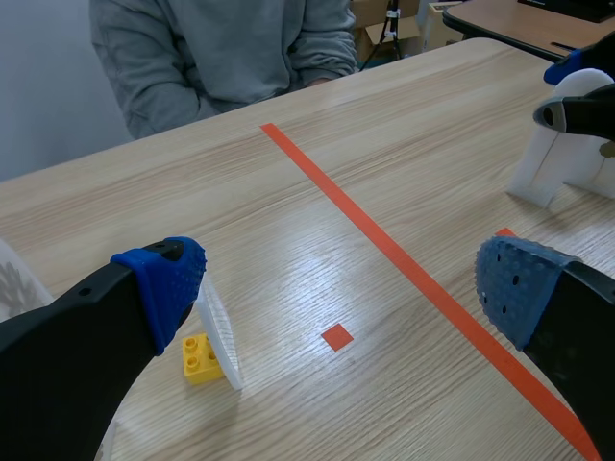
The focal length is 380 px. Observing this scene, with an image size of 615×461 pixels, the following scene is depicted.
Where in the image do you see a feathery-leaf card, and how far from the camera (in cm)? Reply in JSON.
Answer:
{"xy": [220, 331], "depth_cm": 24.9}

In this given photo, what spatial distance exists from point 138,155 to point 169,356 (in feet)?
0.975

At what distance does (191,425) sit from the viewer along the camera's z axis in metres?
0.273

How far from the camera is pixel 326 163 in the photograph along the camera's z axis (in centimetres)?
47.7

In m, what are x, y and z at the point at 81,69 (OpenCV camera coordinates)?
(-0.610, -0.452, 0.998)

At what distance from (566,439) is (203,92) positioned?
773mm

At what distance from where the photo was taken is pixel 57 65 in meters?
0.959

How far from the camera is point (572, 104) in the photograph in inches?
11.57

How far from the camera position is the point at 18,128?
984mm

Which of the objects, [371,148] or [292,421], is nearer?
[292,421]

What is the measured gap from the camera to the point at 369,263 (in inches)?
14.63

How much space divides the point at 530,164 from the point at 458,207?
86 millimetres

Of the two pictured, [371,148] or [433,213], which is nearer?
[433,213]

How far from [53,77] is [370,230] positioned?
100.9 cm

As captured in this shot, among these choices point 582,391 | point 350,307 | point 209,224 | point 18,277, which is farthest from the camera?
point 209,224

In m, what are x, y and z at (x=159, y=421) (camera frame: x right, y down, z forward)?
(-0.111, 0.133, 0.275)

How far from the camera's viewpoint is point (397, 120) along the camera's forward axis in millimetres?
544

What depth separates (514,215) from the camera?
1.363 feet

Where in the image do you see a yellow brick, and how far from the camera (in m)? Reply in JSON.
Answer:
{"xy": [202, 358], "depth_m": 0.288}
